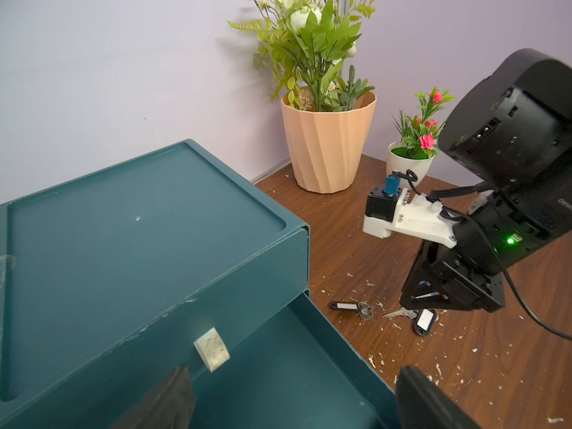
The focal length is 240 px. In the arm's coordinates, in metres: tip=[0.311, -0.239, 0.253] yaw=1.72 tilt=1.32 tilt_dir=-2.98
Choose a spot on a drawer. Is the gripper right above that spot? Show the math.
Drawer: at (282, 378)
Where the gripper would land: (294, 386)
Error right in the image ≈ -0.019 m
Error up in the image ≈ 0.053 m
Image right, in the arm's axes = (cos(yaw), sin(yaw)) = (cos(1.72), sin(1.72)) = (-0.149, 0.989)
Image up, in the arm's axes = (-sin(yaw), cos(yaw)) = (-0.989, -0.149)
Move = error right * image right + error up * image up = -0.019 * (-0.149, 0.989) + 0.053 * (-0.989, -0.149) = (-0.050, -0.027) m
Target = tip + move = (0.311, -0.239) + (-0.050, -0.027) = (0.261, -0.266) m
Distance to move = sqrt((-0.050)^2 + (-0.027)^2) = 0.057 m
Lined up (within 0.02 m)? 0.057 >= 0.02, so no
